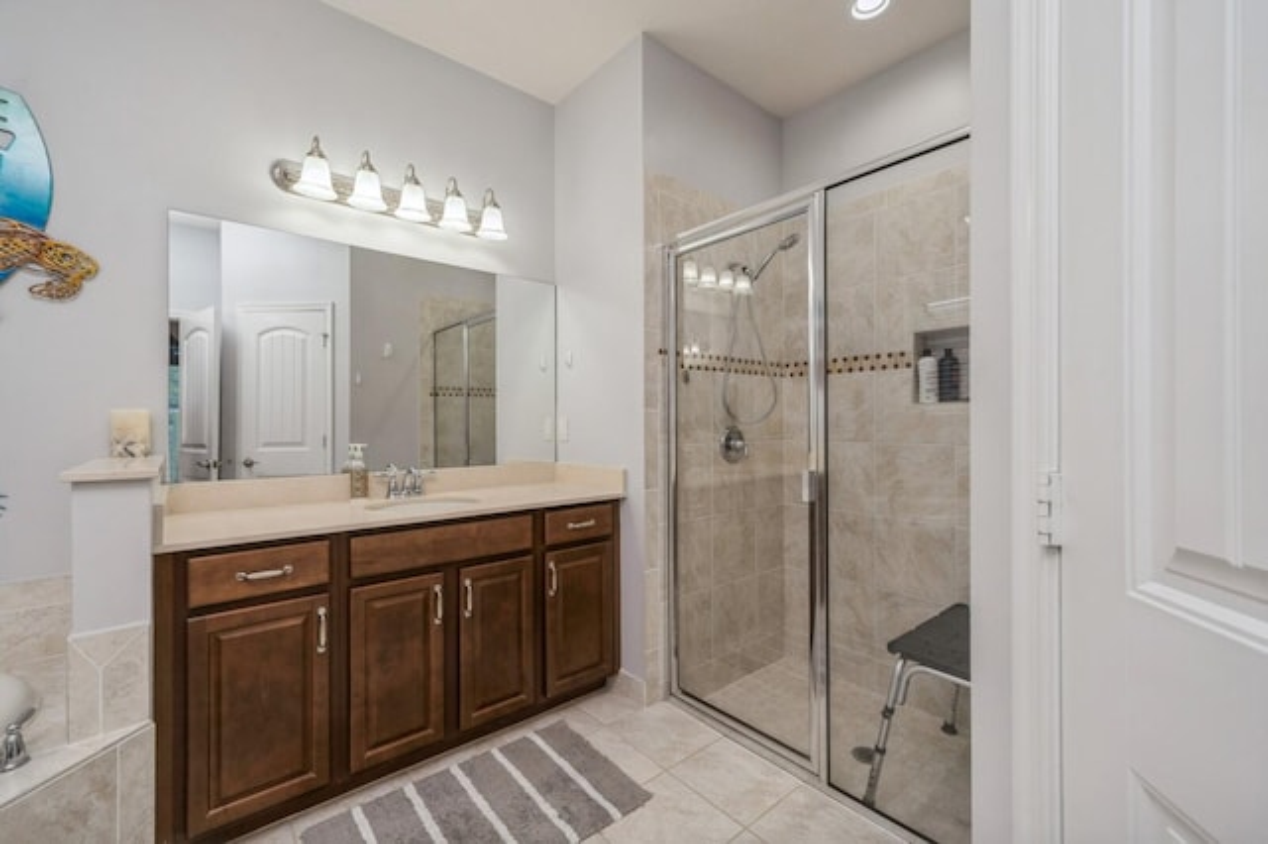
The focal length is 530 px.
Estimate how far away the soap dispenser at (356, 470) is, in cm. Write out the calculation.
Edge pixels: (354, 443), (358, 498)
True size ≈ 22.6 cm
Size in pixels = √((358 − 354)² + (498 − 443)²) = 55 px
Distance from the camera = focal length × true size / size in pixels = 530 × 22.6 / 55 = 217.8 cm
